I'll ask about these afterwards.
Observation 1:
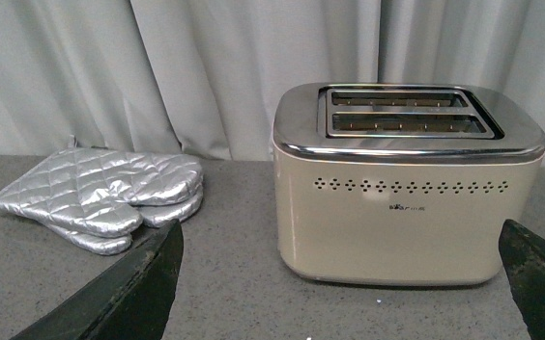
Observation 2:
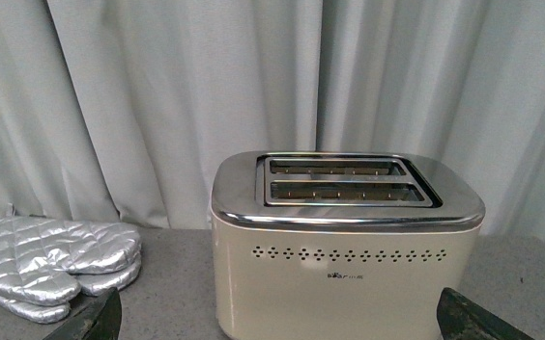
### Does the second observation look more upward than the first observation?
Yes

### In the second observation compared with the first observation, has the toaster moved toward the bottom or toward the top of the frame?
Toward the bottom

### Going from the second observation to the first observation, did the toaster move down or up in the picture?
Up

